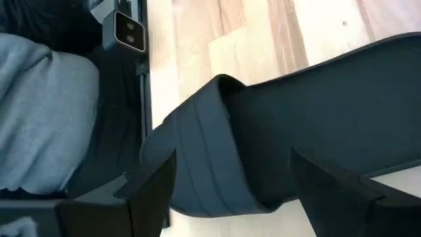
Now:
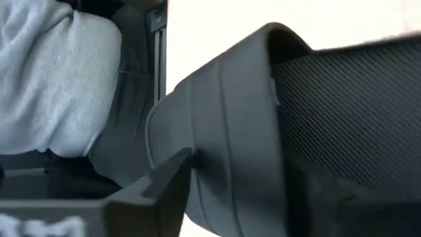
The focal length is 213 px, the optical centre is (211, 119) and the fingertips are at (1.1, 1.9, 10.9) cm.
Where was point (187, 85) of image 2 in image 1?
[175, 117]
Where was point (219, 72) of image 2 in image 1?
[194, 106]
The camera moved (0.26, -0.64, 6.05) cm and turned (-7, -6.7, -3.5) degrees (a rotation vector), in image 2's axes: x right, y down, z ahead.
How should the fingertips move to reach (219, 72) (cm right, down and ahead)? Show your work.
Match in image 1: (194, 106)
Lens distortion: small
With the camera's turn undone = (194, 106) rotated by (7, 6.7, 3.5) degrees = (221, 79)
Disparity in y = 79 - 72 = 7 px, too small to triangulate
Depth: about 9.5 cm
Right of the camera = (x - centre x) * depth / focal length = (219 - 211) * 9.5 / 213 = 0.4 cm
Down from the camera = (y - centre y) * depth / focal length = (72 - 119) * 9.5 / 213 = -2.1 cm
Offset = (right, down, depth) - fingertips = (0.4, -2.1, 9.5) - (1.1, 1.9, 10.9) = (-0.7, -4.0, -1.4) cm
If I closed now, would that point be between the fingertips? no
